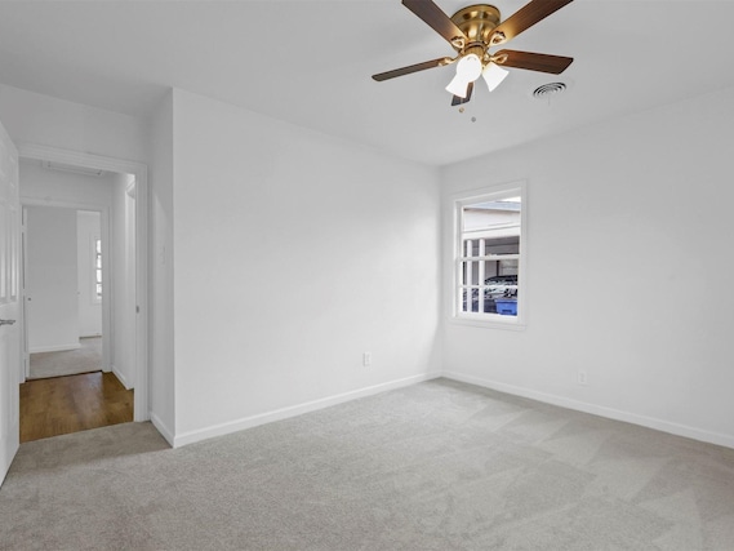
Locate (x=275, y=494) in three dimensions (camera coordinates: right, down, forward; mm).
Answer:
(-520, 1244, 2379)

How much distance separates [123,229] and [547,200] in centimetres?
462

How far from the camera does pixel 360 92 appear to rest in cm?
306

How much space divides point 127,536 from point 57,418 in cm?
223

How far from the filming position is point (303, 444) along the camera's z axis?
3.07 m

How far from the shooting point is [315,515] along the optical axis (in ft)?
7.14

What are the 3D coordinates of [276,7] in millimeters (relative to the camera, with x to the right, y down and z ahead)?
(-452, -1341, 2097)

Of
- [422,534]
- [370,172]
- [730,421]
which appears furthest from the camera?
[370,172]

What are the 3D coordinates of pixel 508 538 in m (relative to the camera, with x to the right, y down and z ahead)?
(0.67, 1.25, 2.00)

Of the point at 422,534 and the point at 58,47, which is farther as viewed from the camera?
the point at 58,47

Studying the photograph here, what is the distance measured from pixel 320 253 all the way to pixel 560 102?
7.60 ft

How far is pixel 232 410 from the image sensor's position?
330 cm

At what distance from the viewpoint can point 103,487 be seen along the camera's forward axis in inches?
96.0

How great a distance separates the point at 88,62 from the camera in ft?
8.60

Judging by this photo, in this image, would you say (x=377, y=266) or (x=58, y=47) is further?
(x=377, y=266)

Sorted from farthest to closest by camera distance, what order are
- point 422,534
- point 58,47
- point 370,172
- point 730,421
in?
point 370,172 > point 730,421 > point 58,47 > point 422,534

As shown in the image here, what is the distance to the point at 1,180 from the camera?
2.45 meters

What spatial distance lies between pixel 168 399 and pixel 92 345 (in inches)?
214

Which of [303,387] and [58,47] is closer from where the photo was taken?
[58,47]

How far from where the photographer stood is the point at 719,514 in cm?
221

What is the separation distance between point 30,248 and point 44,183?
8.48 feet

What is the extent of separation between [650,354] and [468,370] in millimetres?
1814

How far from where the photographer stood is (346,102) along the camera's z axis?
3231mm
